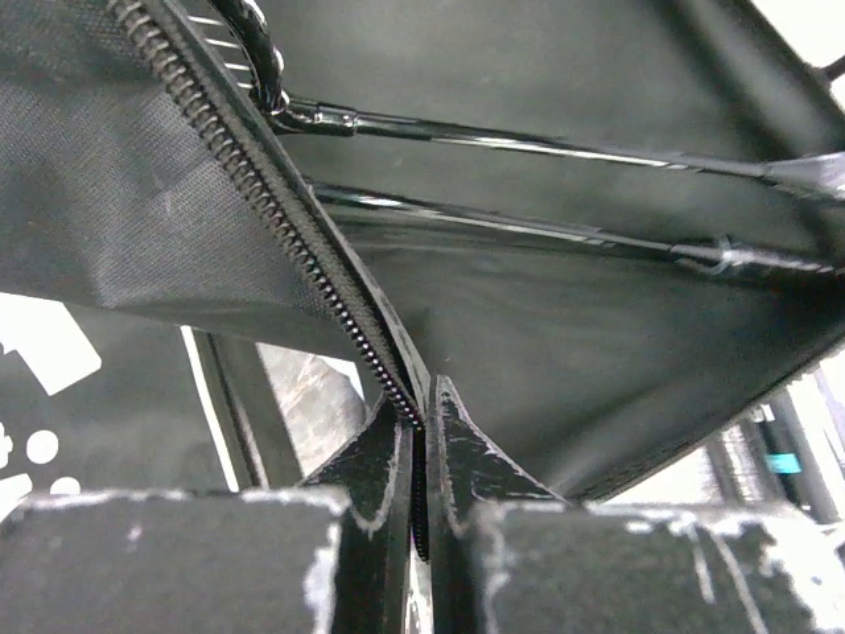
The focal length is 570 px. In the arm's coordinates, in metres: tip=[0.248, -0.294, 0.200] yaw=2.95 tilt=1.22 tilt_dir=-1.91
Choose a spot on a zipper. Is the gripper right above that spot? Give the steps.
Zipper: at (159, 40)
Going straight down, the gripper lands at: (299, 450)
Error right in the picture ≈ -0.064 m
Error up in the picture ≈ 0.032 m
Picture right, in the arm's axes = (cos(yaw), sin(yaw)) = (cos(2.95), sin(2.95)) = (-0.982, 0.190)
Picture up, in the arm's axes = (-sin(yaw), cos(yaw)) = (-0.190, -0.982)
Move = error right * picture right + error up * picture up = -0.064 * (-0.982, 0.190) + 0.032 * (-0.190, -0.982) = (0.057, -0.044) m
New position = tip + move = (0.248, -0.294) + (0.057, -0.044) = (0.305, -0.338) m
Distance to move = sqrt(0.057^2 + (-0.044)^2) = 0.072 m
Lined up (within 0.02 m)? 0.072 >= 0.02, so no
